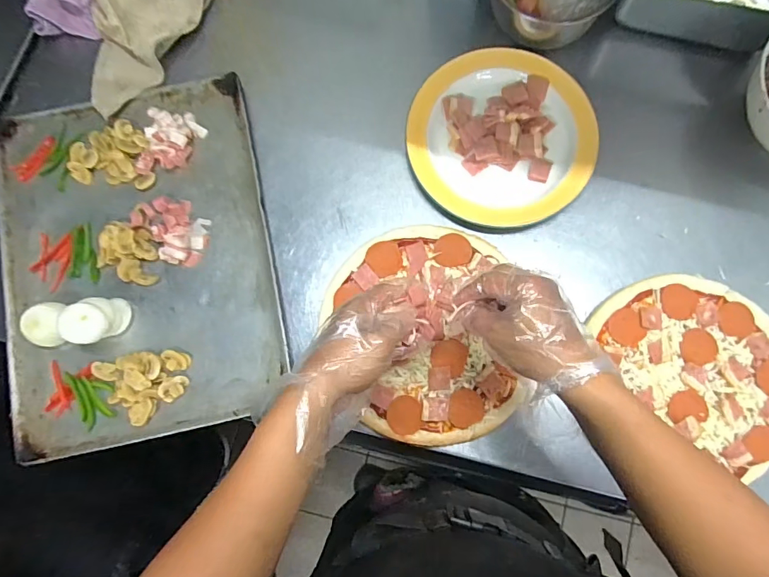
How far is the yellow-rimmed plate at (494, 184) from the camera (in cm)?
57.8
